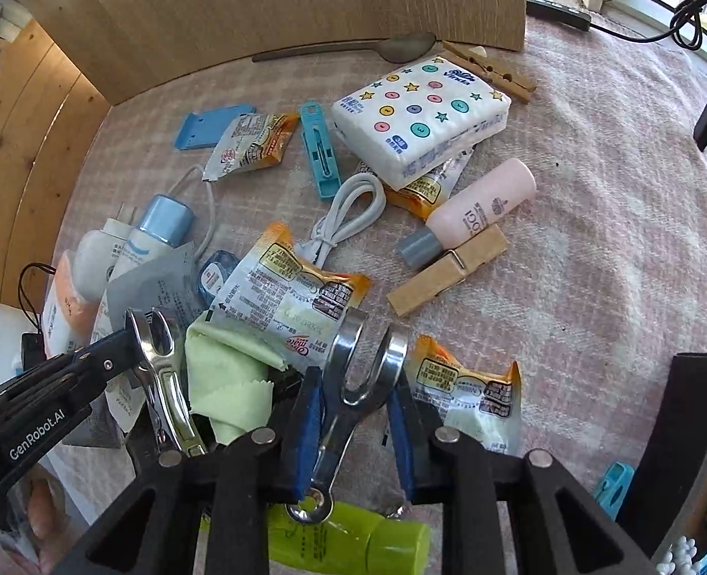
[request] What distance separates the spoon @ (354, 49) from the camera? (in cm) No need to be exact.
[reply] about 18 cm
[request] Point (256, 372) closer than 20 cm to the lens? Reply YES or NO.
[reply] YES
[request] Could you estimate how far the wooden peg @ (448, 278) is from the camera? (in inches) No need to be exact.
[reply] about 5 in
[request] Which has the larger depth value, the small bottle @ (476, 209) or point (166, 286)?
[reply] point (166, 286)
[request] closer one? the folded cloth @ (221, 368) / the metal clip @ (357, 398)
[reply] the metal clip
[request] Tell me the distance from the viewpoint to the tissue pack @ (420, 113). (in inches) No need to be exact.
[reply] about 5 in
